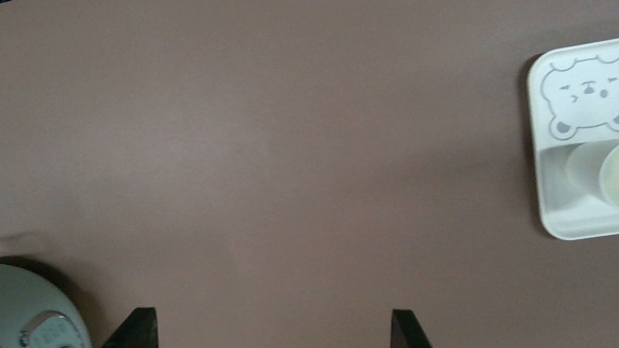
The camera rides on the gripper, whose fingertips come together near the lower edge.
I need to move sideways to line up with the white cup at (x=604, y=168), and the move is thirty-one centimetres right.
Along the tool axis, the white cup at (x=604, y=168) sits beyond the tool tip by twenty-five centimetres.
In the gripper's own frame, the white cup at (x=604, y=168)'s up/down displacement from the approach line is five centimetres up.
